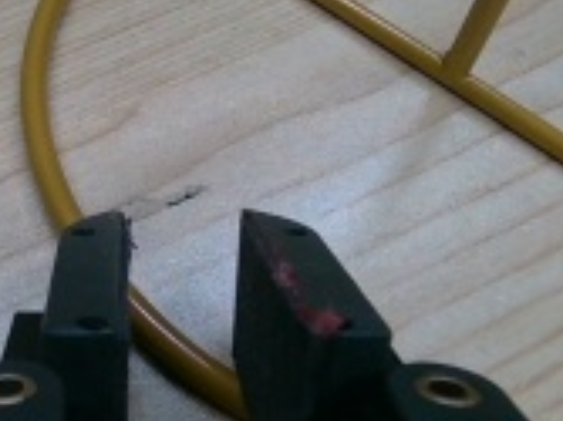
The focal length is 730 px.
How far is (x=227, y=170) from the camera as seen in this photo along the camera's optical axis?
0.132 m

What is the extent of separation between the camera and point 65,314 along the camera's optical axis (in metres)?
0.072

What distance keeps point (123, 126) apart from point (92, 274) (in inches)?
2.28

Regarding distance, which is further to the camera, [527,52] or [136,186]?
[527,52]

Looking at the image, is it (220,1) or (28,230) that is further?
(220,1)

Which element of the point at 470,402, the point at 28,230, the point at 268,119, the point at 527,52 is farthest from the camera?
the point at 527,52

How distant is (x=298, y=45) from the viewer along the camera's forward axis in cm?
15.2

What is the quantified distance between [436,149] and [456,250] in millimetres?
21

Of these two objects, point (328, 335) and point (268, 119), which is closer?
point (328, 335)

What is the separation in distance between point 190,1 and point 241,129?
0.036m

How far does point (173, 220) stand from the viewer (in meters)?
0.124

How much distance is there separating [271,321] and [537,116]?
8.9 centimetres

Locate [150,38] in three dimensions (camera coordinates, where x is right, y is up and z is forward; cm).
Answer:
(-2.7, 3.5, 14.7)

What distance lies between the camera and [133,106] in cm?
13.6

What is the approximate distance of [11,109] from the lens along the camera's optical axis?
0.131m

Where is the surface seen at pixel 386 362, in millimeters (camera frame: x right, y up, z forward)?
(10, -15, 75)

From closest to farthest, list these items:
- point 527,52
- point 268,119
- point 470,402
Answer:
point 470,402 → point 268,119 → point 527,52

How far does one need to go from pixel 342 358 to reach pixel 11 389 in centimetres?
3.2

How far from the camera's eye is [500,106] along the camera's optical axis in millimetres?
148

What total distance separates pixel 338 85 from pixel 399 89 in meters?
0.012

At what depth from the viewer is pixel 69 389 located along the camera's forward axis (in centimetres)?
7.0

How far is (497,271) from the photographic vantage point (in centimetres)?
13.0

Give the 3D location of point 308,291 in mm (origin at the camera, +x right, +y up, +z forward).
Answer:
(2, -9, 80)
